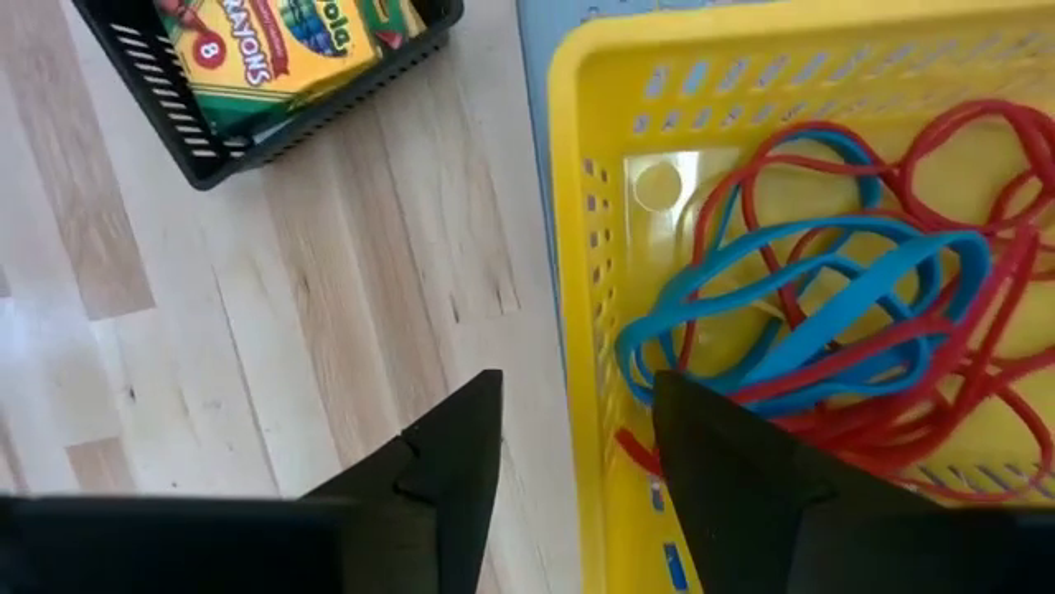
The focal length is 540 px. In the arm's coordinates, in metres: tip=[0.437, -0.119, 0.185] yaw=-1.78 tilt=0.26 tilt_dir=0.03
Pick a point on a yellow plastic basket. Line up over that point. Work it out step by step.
Yellow plastic basket: pixel (581, 248)
Going straight down, the gripper lands at: (582, 391)
Offset right in the picture ≈ -0.001 m
Offset up in the picture ≈ 0.028 m
Picture right, in the arm's axes = (cos(yaw), sin(yaw)) = (cos(-1.78), sin(-1.78)) = (-0.208, -0.978)
Picture up, in the arm's axes = (-sin(yaw), cos(yaw)) = (0.978, -0.208)
Move = offset right × picture right + offset up × picture up = -0.001 × (-0.208, -0.978) + 0.028 × (0.978, -0.208) = (0.028, -0.005) m
Goal = tip + move = (0.437, -0.119) + (0.028, -0.005) = (0.465, -0.124) m
Distance to move = √(0.028² + (-0.005)²) = 0.028 m
Already lined up (within 0.02 m)? 0.028 ≥ 0.02, so no
